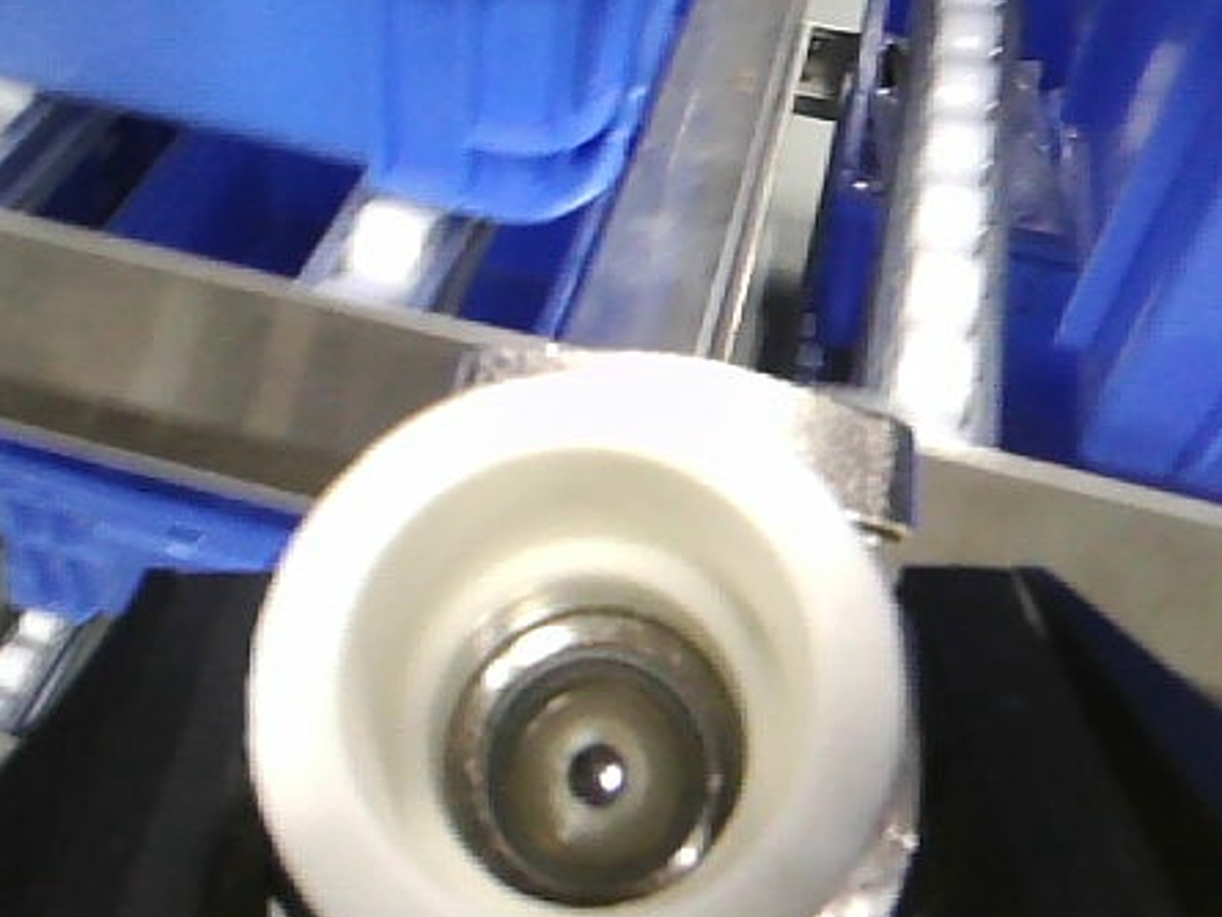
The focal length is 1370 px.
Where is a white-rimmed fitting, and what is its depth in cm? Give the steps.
Location: (374, 591)
Endpoints: (251, 675), (907, 675)
Size in pixels = 907 - 251 = 656 px
Physical size ≈ 4.2 cm
Depth = focal length * physical size / size in pixels = 1370 * 4.2 / 656 = 8.8 cm
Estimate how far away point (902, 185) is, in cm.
44.1
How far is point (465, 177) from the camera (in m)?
0.408
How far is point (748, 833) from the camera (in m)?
0.086
